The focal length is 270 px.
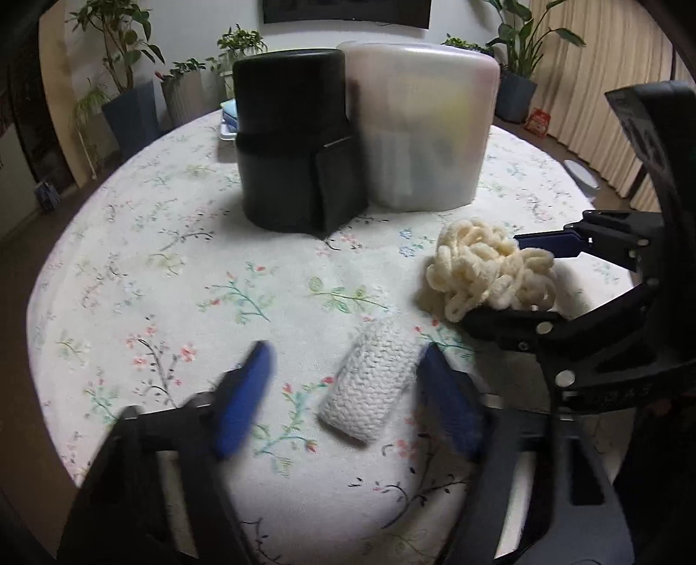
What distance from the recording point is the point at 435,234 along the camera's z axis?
0.180 m

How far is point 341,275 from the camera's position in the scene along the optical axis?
0.155 metres

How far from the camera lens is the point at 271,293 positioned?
0.146 metres

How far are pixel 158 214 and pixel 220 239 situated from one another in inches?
3.50

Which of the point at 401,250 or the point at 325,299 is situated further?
the point at 401,250

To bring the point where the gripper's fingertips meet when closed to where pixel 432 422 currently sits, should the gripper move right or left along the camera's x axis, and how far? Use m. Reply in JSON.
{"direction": "right", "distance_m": 0.039}

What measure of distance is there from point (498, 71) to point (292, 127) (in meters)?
0.149

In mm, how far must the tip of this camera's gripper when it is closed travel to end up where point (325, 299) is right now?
29

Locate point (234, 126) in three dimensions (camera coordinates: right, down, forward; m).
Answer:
(-0.124, -0.170, 0.247)

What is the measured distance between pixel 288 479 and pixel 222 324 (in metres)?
0.086

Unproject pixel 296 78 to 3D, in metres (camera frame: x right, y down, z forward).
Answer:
(-0.025, -0.104, 0.109)

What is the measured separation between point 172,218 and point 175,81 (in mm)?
1710

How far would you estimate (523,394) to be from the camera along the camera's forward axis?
0.108 m

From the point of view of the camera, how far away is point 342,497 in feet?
0.271

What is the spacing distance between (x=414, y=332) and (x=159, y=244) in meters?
0.189

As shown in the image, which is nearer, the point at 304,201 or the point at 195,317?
the point at 195,317

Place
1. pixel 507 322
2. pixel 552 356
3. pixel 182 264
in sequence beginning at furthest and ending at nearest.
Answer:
pixel 182 264, pixel 507 322, pixel 552 356

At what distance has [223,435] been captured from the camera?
0.063 meters

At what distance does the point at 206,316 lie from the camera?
135mm

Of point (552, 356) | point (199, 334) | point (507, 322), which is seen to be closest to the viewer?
point (552, 356)

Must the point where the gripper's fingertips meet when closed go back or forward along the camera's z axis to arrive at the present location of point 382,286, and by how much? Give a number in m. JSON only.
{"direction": "forward", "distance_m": 0.020}

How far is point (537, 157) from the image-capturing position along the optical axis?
0.985 ft

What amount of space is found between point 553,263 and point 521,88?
2.789 m

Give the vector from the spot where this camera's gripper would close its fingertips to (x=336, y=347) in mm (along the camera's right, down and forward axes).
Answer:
(-5, -1, -3)

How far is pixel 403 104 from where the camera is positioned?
13.1 cm

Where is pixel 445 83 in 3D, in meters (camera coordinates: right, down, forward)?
(0.060, -0.116, 0.121)

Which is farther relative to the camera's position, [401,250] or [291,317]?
[401,250]
